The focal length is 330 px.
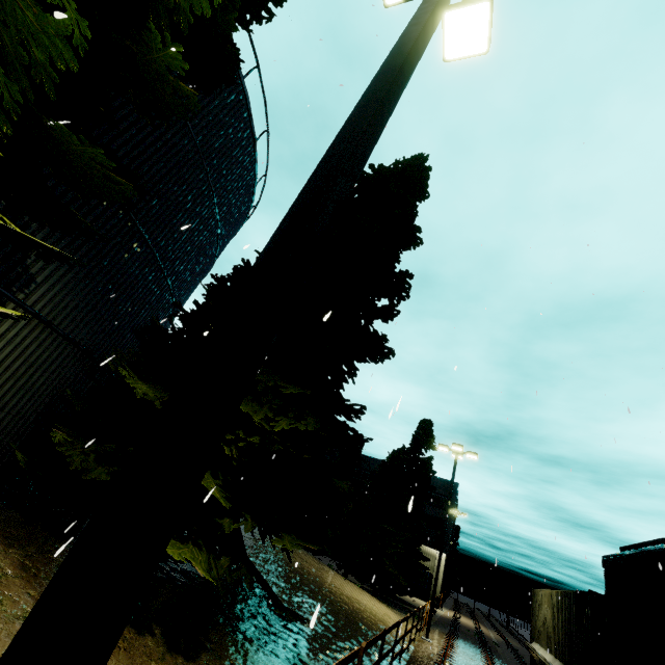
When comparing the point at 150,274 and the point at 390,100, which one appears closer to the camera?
the point at 390,100

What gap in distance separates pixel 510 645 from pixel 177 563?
3402 centimetres

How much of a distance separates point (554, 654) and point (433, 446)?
17.2 metres

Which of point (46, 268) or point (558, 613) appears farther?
point (558, 613)

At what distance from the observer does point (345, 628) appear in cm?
1062

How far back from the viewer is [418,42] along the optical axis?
107 inches

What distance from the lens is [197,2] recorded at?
3.68 m

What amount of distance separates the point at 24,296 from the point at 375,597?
89.4 ft

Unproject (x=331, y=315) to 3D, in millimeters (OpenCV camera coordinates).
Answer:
(-16, -522, 10125)

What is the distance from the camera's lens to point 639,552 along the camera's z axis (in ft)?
24.7

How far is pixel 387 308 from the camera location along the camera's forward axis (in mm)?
10586

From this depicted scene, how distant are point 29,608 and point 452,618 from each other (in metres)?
37.9

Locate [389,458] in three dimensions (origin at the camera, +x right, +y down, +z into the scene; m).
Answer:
(5.19, 11.56, 30.45)

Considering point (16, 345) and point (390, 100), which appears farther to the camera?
point (16, 345)

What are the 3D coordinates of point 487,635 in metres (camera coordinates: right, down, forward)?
(14.26, 27.81, 30.53)

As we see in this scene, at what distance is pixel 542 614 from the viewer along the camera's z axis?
55.5 feet

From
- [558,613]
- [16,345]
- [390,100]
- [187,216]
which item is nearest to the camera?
[390,100]

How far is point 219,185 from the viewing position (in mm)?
11258

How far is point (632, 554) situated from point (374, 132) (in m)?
11.0

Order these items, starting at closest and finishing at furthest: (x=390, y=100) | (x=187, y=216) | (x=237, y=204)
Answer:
(x=390, y=100) → (x=187, y=216) → (x=237, y=204)

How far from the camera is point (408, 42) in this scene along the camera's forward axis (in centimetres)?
266

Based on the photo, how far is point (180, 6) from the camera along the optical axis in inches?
148

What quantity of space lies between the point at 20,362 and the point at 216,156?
7.78 meters
